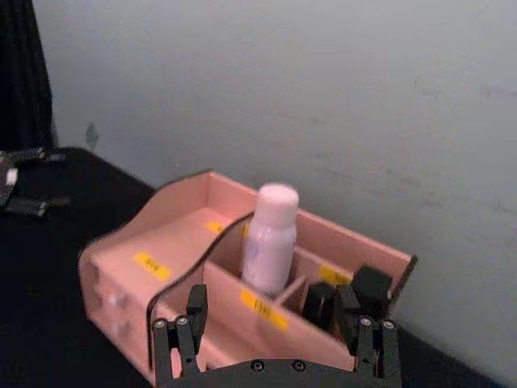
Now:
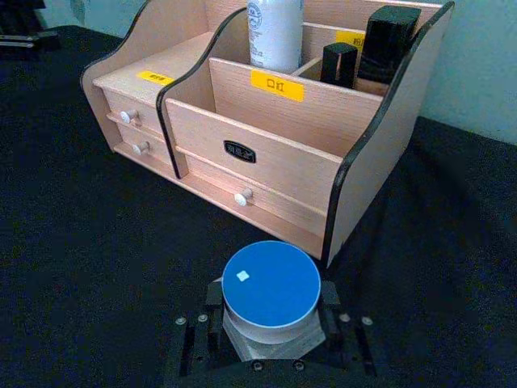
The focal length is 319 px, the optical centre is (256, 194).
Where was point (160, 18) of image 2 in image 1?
[166, 201]
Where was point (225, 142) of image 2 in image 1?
[207, 366]
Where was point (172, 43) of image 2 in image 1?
[172, 219]
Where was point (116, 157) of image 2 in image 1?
[91, 324]
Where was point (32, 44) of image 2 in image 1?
[43, 211]
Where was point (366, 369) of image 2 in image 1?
on the gripper
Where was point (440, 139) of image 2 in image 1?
[408, 353]
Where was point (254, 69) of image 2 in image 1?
[245, 288]
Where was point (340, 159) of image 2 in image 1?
out of view
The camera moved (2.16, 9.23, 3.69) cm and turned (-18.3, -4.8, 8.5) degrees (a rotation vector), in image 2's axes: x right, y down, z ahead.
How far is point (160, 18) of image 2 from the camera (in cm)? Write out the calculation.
Match in image 1: (166, 201)
Lens distortion: small
Corrected for the turn = (166, 201) rotated by (18.3, 4.8, -8.5) degrees = (186, 109)
Disparity in y = 109 - 18 = 91 px
Pixels from centre = 109 - 194 = -85 px
Depth = (focal length * move down - pixels from centre * move ahead) / disparity = (319 * 9.23 - (-85) * 3.69) / 91 = (2944.37 - (-313.65)) / 91 = 3258.02 / 91 = 35.8 cm
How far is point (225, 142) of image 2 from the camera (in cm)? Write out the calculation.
Match in image 1: (207, 366)
Lens distortion: small
Corrected for the turn = (207, 366) rotated by (18.3, 4.8, -8.5) degrees = (254, 253)
Disparity in y = 253 - 142 = 111 px
Pixels from centre = 253 - 194 = 59 px
Depth = (focal length * move down - pixels from centre * move ahead) / disparity = (319 * 9.23 - 59 * 3.69) / 111 = (2944.37 - 217.71) / 111 = 2726.66 / 111 = 24.6 cm
